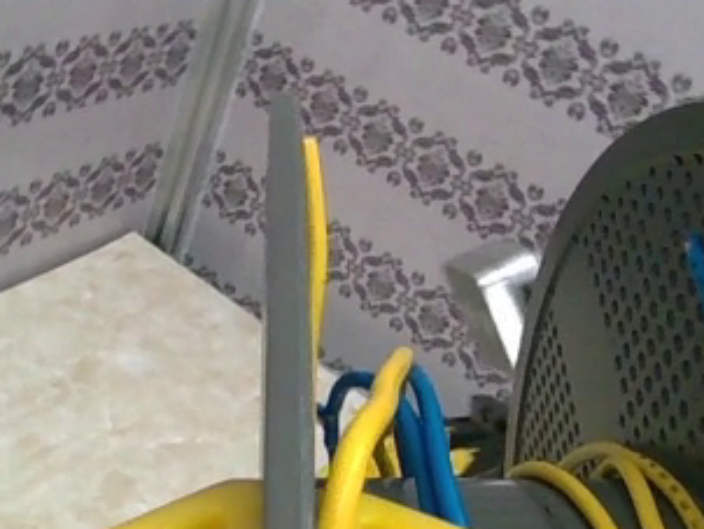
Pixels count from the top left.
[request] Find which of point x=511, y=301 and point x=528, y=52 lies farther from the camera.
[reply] Point x=528, y=52.
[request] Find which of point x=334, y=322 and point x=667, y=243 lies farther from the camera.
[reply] Point x=334, y=322.
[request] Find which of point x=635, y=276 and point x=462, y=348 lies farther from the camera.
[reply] Point x=462, y=348.
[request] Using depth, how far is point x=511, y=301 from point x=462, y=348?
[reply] 22.1 inches.
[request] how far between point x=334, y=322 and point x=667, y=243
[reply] 30.5 inches.
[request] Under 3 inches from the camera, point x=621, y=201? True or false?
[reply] False.
